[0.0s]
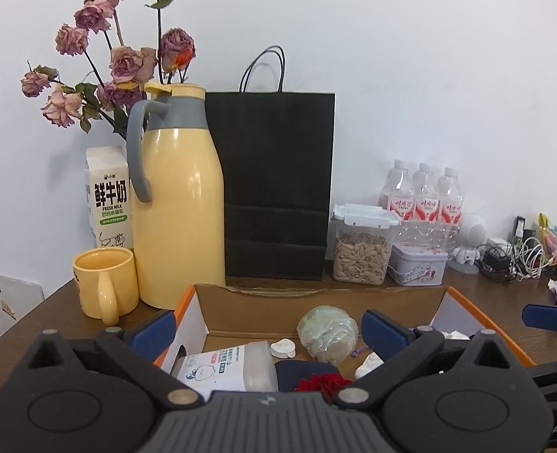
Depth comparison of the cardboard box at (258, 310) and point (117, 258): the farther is point (117, 258).
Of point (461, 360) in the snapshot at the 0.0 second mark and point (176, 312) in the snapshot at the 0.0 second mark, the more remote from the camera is point (176, 312) in the snapshot at the 0.0 second mark.
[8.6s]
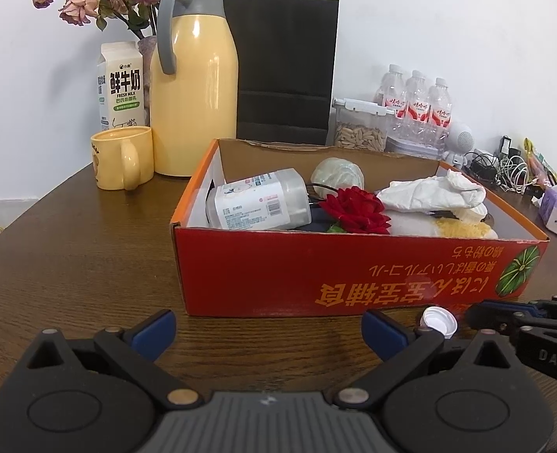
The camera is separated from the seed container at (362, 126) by 508 mm.
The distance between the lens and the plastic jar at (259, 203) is 226 mm.
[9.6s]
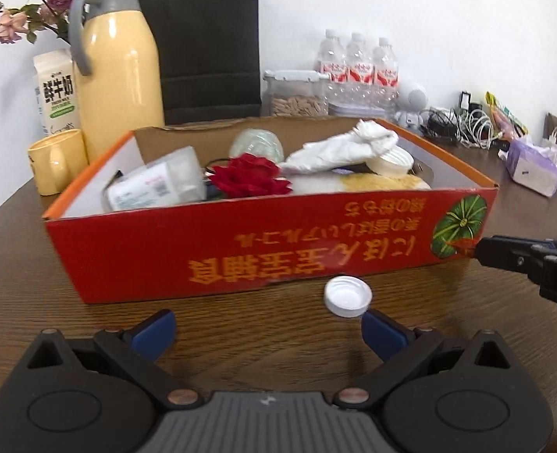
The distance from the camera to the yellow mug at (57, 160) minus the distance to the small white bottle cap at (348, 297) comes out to 115 mm.
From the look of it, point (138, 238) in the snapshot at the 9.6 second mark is 146 mm from the camera.
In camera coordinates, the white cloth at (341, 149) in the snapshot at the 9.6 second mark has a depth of 209 mm.
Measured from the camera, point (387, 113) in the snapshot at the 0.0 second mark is 550 mm away.
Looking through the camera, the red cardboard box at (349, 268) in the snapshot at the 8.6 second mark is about 170 mm away.
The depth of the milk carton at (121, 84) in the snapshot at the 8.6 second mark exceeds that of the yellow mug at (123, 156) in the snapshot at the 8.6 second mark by 91 mm.
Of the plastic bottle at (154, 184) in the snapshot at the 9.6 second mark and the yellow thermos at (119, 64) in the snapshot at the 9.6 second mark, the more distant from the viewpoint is the yellow thermos.
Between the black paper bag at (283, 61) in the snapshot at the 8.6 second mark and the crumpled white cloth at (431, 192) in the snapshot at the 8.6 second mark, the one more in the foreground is the crumpled white cloth.
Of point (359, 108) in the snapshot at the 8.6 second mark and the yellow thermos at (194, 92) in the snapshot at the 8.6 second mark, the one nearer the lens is the yellow thermos at (194, 92) in the snapshot at the 8.6 second mark.
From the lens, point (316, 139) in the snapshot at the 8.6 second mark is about 531 mm away.
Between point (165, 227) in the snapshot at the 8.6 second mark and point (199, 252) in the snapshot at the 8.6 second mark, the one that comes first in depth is point (199, 252) in the snapshot at the 8.6 second mark.
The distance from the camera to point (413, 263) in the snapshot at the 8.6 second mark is 174 mm.
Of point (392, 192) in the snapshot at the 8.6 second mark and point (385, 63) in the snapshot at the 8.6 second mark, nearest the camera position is point (392, 192) in the snapshot at the 8.6 second mark.
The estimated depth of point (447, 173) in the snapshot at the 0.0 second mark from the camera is 550 mm.
